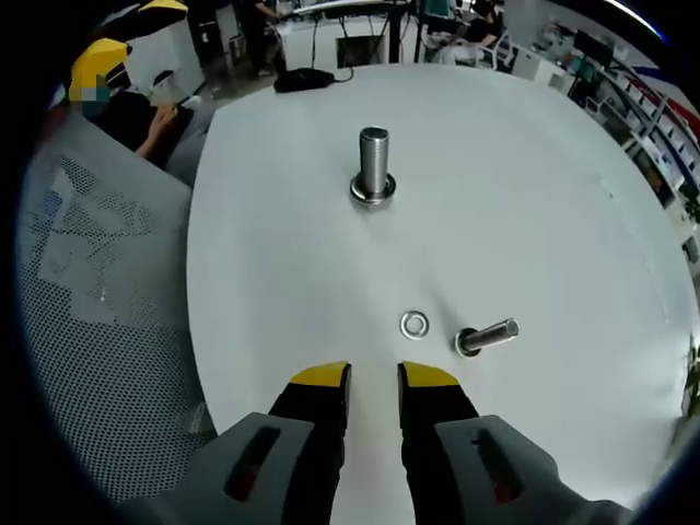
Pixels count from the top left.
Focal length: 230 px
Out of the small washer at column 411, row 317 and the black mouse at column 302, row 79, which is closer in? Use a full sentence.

Of the small washer at column 411, row 317 and the black mouse at column 302, row 79, the camera is closer to the small washer.

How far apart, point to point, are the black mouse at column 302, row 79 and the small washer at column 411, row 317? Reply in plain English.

Straight-line distance, the black mouse at column 302, row 79 to the small washer at column 411, row 317: 40.2 centimeters.

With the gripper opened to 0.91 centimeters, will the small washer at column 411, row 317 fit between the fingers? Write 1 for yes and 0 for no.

0

